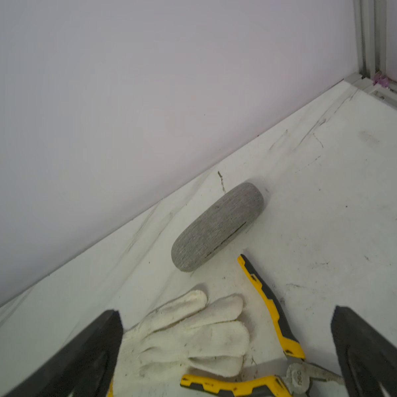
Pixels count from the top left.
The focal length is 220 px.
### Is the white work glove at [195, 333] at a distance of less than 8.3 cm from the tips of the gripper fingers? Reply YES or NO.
NO

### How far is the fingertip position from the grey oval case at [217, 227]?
21.8 cm

